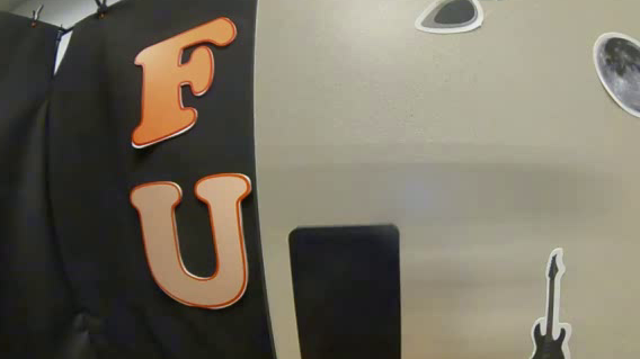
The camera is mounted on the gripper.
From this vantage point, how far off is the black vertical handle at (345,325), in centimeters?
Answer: That's 9.6 cm.
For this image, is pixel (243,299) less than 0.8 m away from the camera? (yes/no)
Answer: Yes
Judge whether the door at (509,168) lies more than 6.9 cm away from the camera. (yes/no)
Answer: Yes
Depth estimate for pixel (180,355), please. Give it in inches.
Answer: 23.4 in.
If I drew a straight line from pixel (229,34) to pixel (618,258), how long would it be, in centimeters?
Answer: About 63.0 cm apart.
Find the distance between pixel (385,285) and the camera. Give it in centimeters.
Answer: 9.5 cm from the camera.
